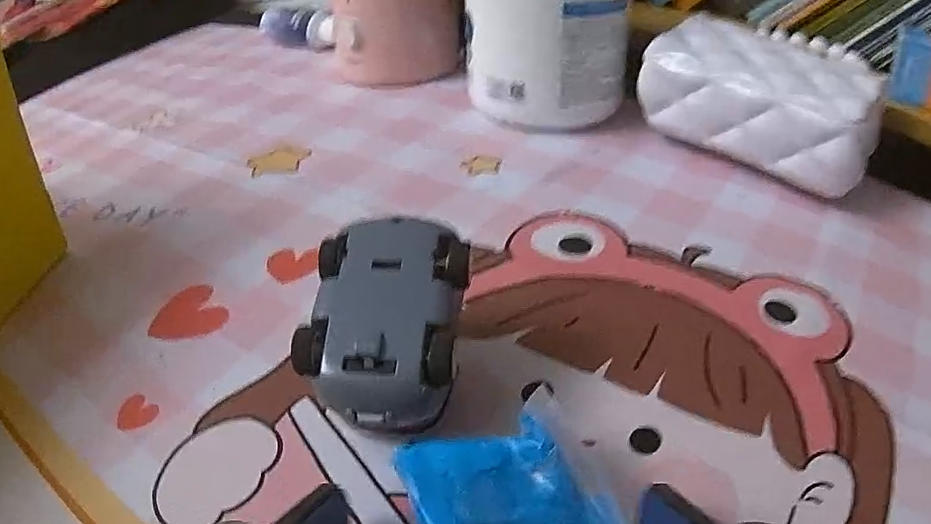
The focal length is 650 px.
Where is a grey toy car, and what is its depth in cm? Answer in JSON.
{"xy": [382, 329], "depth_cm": 17.0}
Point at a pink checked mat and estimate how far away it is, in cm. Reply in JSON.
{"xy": [181, 137], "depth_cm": 36.7}
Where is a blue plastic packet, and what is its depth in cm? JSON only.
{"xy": [513, 495], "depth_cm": 15.3}
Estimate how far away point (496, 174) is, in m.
0.31
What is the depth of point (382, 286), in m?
0.18
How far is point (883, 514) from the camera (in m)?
0.17
